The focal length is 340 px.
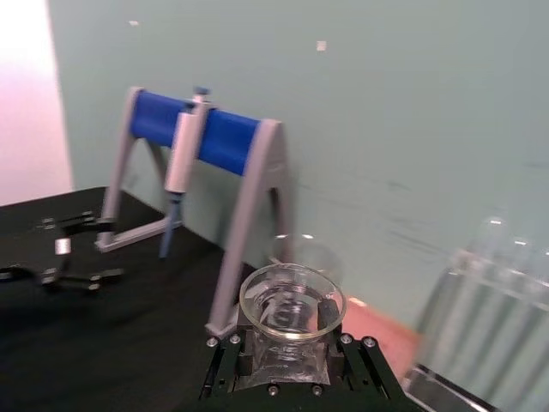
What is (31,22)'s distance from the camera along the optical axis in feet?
2.763

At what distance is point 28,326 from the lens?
0.414 metres

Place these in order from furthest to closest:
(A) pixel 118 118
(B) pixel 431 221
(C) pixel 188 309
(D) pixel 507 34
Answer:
(A) pixel 118 118
(C) pixel 188 309
(B) pixel 431 221
(D) pixel 507 34

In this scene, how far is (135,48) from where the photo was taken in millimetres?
665

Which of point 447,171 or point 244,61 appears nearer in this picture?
point 447,171

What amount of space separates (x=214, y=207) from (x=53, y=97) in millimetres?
665

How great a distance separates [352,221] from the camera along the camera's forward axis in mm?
449

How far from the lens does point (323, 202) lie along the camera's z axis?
0.471 meters

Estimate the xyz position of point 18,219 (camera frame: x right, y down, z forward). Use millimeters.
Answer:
(-482, 25, 635)

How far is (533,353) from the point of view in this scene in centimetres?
34.7

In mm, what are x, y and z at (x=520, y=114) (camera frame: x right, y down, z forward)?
(227, -84, 307)

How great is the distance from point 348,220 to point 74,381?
36.8cm

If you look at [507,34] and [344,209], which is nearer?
[507,34]

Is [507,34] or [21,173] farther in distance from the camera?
[21,173]

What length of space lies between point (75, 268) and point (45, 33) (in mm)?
703

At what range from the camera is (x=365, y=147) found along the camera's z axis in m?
0.412

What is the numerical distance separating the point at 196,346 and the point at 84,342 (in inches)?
5.24

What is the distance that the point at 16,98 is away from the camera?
875 mm

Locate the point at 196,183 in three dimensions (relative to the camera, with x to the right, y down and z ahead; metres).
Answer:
(-0.146, -0.044, 0.645)

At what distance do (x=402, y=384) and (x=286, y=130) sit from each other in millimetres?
351

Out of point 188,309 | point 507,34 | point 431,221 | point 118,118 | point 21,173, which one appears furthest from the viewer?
point 21,173

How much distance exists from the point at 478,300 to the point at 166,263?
0.455m

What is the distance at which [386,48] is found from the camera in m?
0.367
